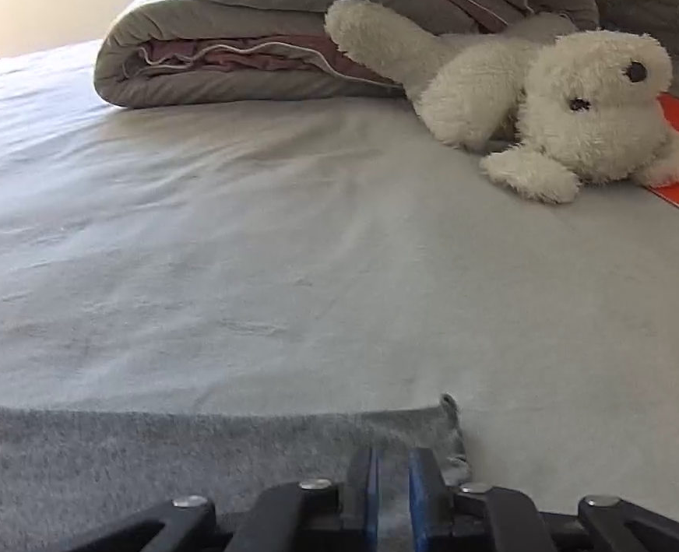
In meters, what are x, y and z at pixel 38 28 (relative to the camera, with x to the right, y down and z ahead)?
(-1.285, -1.060, 2.058)

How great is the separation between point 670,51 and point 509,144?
325 mm

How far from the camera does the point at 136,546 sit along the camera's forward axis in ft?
0.251

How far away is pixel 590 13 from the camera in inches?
24.46

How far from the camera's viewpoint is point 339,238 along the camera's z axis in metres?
0.336

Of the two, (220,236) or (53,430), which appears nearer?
(53,430)

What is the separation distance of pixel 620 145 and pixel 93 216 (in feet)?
1.236

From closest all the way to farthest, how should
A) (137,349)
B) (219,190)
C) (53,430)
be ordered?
(53,430)
(137,349)
(219,190)

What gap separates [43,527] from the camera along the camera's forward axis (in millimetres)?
171

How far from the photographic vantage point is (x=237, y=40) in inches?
24.02

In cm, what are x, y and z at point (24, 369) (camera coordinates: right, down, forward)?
(-15.3, 4.2, 24.8)

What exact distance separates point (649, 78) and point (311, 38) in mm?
374

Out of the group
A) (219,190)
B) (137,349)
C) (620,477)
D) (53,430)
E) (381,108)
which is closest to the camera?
(620,477)

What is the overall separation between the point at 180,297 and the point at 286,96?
0.409 meters

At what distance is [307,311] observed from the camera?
282 mm

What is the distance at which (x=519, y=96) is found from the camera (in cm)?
44.2

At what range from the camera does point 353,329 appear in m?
0.268

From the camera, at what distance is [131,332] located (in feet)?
0.891

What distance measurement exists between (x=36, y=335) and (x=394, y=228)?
212 mm

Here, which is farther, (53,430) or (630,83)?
(630,83)

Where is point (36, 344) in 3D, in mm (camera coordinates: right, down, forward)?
(-154, 32, 264)

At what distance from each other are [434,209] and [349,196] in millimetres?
58

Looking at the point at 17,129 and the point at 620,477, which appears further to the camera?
the point at 17,129
